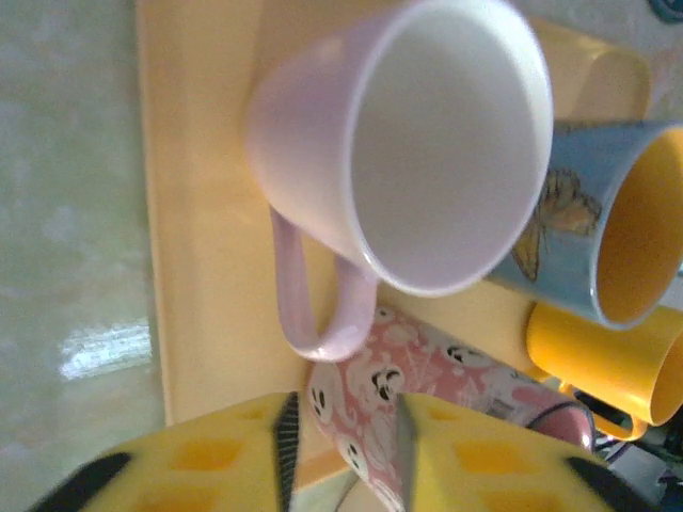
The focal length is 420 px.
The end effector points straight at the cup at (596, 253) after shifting 8.8 centimetres right and 0.1 centimetres up.
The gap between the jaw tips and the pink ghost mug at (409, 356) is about 10.5 centimetres.
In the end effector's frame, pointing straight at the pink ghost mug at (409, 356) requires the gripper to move down.
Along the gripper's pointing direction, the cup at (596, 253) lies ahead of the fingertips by 6.2 centimetres.
